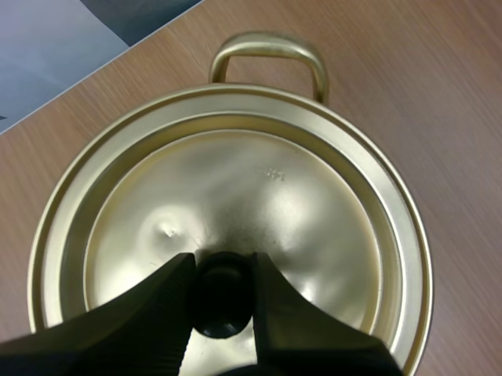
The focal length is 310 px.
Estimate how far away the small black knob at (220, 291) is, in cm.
12.0
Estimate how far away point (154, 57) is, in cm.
22.5
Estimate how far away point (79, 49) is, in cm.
22.9
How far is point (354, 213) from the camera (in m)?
0.138
